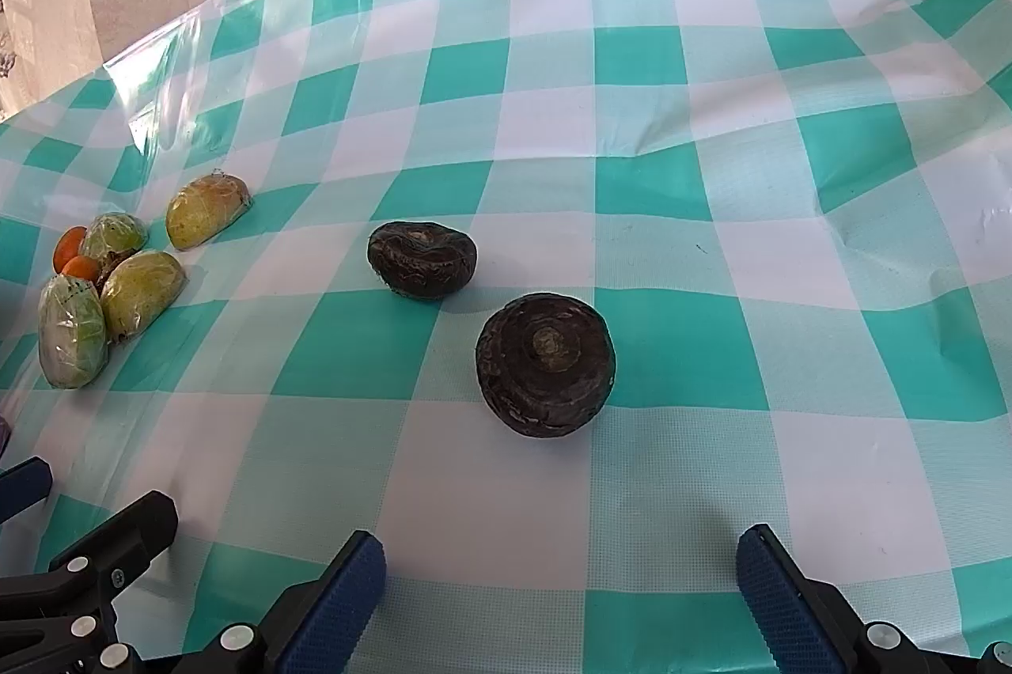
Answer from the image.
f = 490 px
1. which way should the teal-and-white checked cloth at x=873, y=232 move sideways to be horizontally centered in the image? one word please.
Left
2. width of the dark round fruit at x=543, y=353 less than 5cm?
Yes
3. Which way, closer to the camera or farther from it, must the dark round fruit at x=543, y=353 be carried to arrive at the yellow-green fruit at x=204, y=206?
Farther
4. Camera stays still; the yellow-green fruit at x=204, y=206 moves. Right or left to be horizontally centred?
Right
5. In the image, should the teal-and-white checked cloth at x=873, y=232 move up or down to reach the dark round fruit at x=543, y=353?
Down
